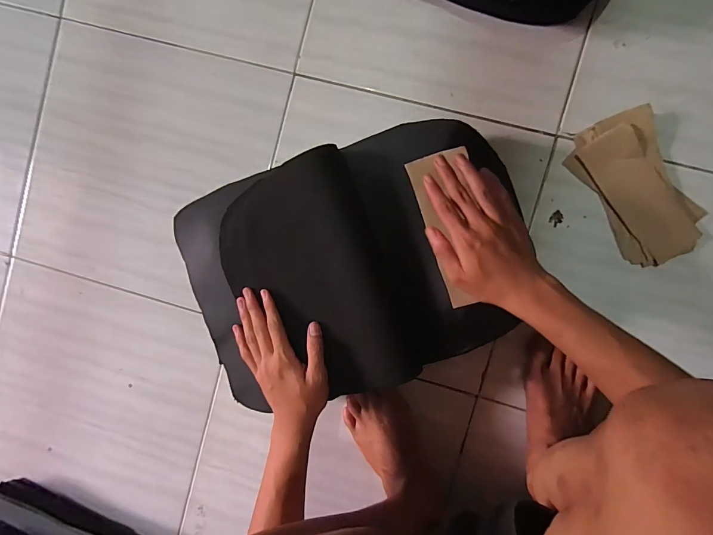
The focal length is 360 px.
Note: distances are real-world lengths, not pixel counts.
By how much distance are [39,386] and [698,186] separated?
1099 mm

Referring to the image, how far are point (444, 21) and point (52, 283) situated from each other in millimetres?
750

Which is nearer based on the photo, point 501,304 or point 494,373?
point 501,304

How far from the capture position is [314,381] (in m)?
0.42

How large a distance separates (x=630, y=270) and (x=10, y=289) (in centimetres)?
99.0

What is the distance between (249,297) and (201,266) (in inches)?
3.29

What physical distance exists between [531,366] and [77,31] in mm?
844

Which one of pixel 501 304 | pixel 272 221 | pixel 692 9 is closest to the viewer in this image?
pixel 501 304

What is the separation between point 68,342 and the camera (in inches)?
24.13

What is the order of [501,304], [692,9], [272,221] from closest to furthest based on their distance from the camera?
[501,304] < [272,221] < [692,9]

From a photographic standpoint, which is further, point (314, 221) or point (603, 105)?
point (603, 105)

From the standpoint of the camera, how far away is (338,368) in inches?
17.94

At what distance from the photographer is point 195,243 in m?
0.48

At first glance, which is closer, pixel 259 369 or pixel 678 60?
pixel 259 369

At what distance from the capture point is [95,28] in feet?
1.76

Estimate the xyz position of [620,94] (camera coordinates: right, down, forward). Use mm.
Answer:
(375, -245, 507)

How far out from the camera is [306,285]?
1.468 feet

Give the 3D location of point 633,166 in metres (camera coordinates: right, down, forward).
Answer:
(0.381, -0.139, 0.491)

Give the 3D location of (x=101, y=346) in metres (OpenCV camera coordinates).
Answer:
(-0.422, 0.131, 0.592)

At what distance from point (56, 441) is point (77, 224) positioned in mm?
383

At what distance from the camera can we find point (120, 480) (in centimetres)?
60.5

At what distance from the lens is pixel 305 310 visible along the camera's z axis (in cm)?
44.5

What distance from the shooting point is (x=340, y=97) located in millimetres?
545
